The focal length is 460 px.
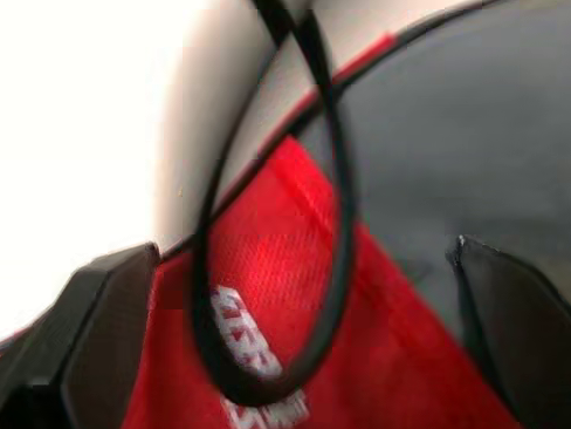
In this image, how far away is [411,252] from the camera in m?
0.114

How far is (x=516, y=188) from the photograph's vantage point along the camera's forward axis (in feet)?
0.382

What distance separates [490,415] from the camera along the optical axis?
9.3cm

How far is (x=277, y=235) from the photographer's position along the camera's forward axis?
0.394 feet

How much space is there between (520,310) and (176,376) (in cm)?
7.5

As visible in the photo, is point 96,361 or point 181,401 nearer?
point 96,361

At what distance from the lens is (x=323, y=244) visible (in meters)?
0.117

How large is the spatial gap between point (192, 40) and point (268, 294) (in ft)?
0.339

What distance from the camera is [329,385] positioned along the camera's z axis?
0.335 feet

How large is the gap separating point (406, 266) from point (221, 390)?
0.172 feet

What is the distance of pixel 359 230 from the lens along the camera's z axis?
0.116 m

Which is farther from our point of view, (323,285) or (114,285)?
(323,285)

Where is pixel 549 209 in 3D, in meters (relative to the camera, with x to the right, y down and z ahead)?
(0.062, -0.001, 0.113)

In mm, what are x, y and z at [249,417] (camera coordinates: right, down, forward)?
(-8, 46, 103)

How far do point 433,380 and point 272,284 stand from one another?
0.042 m

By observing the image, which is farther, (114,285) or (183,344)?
(183,344)

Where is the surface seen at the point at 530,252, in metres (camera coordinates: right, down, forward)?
(0.056, 0.009, 0.109)

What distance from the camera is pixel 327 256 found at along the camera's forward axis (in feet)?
0.379

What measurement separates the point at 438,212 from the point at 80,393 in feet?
0.293

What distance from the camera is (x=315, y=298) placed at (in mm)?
112

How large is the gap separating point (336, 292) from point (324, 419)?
2.8cm
